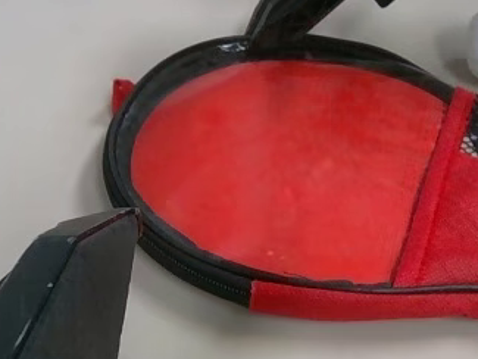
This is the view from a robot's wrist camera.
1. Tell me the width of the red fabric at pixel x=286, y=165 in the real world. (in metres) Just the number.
0.132
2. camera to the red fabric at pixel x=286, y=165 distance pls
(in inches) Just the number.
10.5
